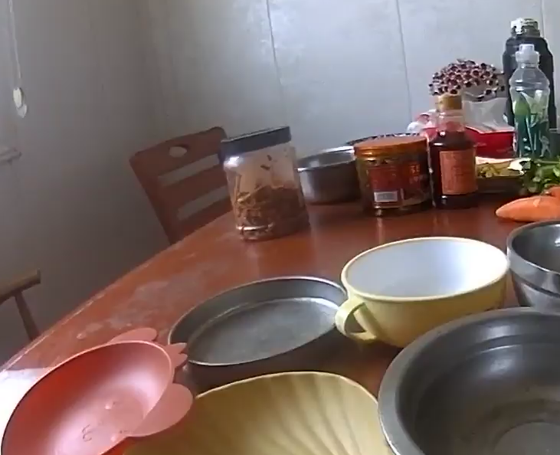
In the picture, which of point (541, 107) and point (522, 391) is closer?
point (522, 391)

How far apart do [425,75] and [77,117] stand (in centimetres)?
101.8

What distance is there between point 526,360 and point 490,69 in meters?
1.069

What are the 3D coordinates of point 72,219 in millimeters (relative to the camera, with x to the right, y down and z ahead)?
(-617, -57, 1319)

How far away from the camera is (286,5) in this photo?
1.382 meters

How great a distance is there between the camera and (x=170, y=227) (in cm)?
131.6

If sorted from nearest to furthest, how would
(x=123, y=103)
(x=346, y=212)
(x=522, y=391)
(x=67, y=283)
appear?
(x=522, y=391) → (x=346, y=212) → (x=67, y=283) → (x=123, y=103)

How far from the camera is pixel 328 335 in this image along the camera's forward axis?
0.964 feet

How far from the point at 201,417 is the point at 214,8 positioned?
1523mm

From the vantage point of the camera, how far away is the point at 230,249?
62.0cm

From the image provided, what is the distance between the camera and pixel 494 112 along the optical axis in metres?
0.822

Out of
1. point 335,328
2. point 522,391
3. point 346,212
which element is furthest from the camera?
point 346,212

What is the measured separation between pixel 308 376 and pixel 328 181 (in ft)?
1.644

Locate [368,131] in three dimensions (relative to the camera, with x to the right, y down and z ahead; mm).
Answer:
(251, -296, 1397)

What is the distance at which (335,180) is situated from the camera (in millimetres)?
717

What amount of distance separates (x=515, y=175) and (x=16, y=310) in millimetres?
1143

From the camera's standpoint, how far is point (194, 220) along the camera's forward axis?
4.640 ft

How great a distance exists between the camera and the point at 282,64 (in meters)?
1.451

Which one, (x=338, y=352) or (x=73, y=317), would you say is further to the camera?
(x=73, y=317)

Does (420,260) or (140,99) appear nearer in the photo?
(420,260)

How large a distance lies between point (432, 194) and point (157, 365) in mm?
447

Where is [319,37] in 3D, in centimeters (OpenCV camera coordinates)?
(9.2, -58.8, 137.3)

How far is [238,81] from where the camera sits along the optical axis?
1529 millimetres
